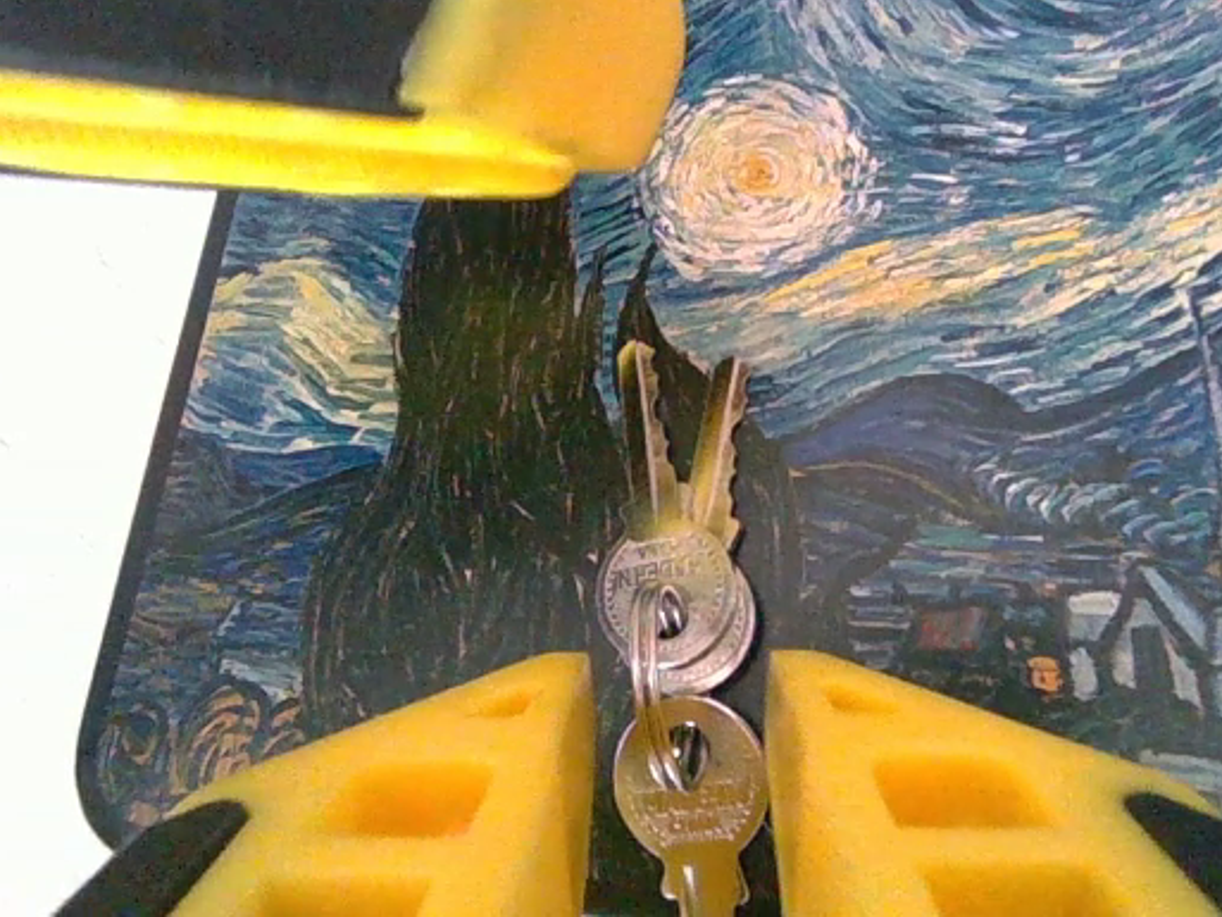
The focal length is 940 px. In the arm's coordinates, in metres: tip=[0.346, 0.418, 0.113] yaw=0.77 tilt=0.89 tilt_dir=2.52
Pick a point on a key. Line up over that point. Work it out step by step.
Key: at (699, 827)
Going straight down, the gripper lands at: (699, 707)
Gap right in the image ≈ -0.001 m
Gap up in the image ≈ -0.012 m
Image right, in the arm's axes = (cos(yaw), sin(yaw)) = (cos(0.77), sin(0.77)) = (0.718, 0.696)
Image up, in the arm's axes = (-sin(yaw), cos(yaw)) = (-0.696, 0.718)
Move = gap right · image right + gap up · image up = -0.001 · (0.718, 0.696) + (-0.012) · (-0.696, 0.718) = (0.008, -0.009) m
New position = tip + move = (0.346, 0.418) + (0.008, -0.009) = (0.354, 0.409) m
Distance to move = √(0.008² + (-0.009)²) = 0.012 m
Already lined up (within 0.02 m)? 0.012 < 0.02, so yes
